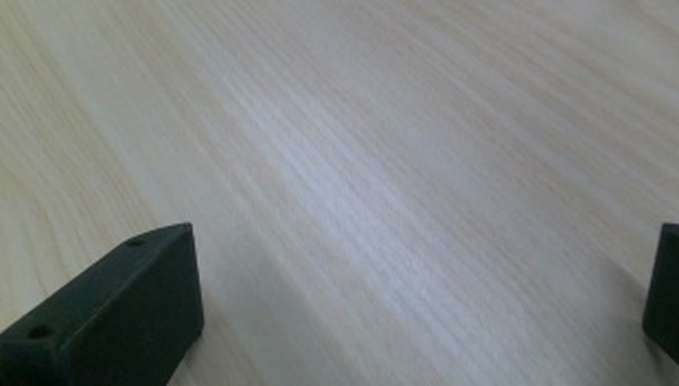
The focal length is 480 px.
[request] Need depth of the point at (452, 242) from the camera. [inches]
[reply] 4.2 in
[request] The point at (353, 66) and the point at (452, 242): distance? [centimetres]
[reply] 6.0 cm
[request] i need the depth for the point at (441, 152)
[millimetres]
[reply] 121 mm
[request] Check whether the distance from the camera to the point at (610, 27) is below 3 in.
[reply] No
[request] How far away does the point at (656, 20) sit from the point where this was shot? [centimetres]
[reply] 14.1 cm
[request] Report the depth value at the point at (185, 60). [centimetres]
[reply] 13.8 cm
